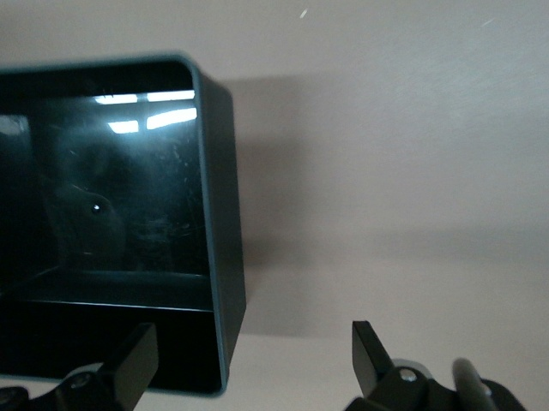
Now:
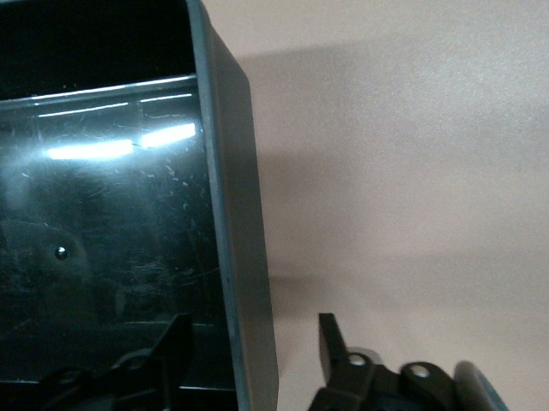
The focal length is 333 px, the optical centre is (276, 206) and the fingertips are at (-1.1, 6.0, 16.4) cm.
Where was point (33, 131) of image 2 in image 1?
[79, 121]
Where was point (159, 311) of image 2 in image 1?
[164, 253]
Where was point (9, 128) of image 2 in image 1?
[62, 117]
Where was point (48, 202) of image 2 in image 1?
[88, 173]
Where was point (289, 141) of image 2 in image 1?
[259, 136]
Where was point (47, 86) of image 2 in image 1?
[92, 90]
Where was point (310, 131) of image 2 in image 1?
[274, 131]
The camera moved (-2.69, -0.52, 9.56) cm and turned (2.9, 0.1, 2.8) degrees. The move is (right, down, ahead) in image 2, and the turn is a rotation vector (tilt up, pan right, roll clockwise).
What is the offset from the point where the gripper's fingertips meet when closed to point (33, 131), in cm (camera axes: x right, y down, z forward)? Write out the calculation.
Match in image 1: (79, 121)
Lens distortion: small
With the camera's turn undone = (79, 121) rotated by (-2.9, -0.1, -2.8) degrees = (77, 148)
Disparity in x = 77 - 33 = 44 px
Pixels from centre = 77 - 276 = -199 px
Depth = (focal length * move right - pixels from centre * move ahead) / disparity = (333 * (-2.69) - (-199) * 9.56) / 44 = (-895.77 - (-1902.44)) / 44 = 1006.67 / 44 = 22.9 cm
Right of the camera ~ -16.9 cm
Down from the camera ~ -5.2 cm
Offset = (right, down, depth) - fingertips = (-16.9, -5.2, 22.9) - (-1.1, 6.0, 16.4) = (-15.8, -11.2, 6.5) cm
Between the fingers? no
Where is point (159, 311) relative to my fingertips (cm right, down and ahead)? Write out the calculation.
Match in image 1: (164, 253)
Lens distortion: small
With the camera's turn undone = (164, 253) rotated by (-2.9, -0.1, -2.8) degrees = (165, 276)
Disparity in y = 276 - 311 = -35 px
Pixels from centre = 276 - 206 = 70 px
Depth = (focal length * move down - pixels from centre * move ahead) / disparity = (333 * (-0.52) - 70 * 9.56) / (-35) = (-173.16 - 669.2) / (-35) = -842.36 / (-35) = 24.1 cm
Right of the camera = (x - centre x) * depth / focal length = (159 - 276) * 24.1 / 333 = -8.5 cm
Down from the camera = (y - centre y) * depth / focal length = (311 - 206) * 24.1 / 333 = 7.6 cm
Offset = (right, down, depth) - fingertips = (-8.5, 7.6, 24.1) - (-1.1, 6.0, 16.4) = (-7.4, 1.6, 7.7) cm
Between the fingers? no
